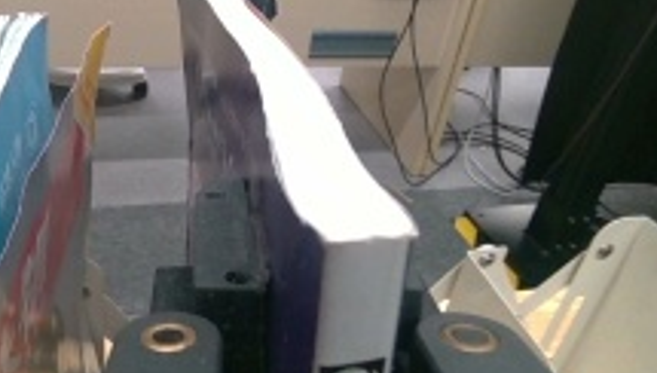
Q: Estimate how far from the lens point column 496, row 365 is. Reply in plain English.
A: It's roughly 0.07 metres from the lens.
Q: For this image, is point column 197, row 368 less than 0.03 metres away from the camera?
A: No.
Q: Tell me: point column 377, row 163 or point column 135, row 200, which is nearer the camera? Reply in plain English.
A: It looks like point column 135, row 200 is nearer.
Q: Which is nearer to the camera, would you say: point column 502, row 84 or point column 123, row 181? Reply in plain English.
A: Point column 123, row 181 is nearer.
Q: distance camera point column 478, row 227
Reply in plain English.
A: 1.79 metres from the camera.
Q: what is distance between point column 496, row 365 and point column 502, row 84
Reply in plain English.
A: 2.08 metres or so.
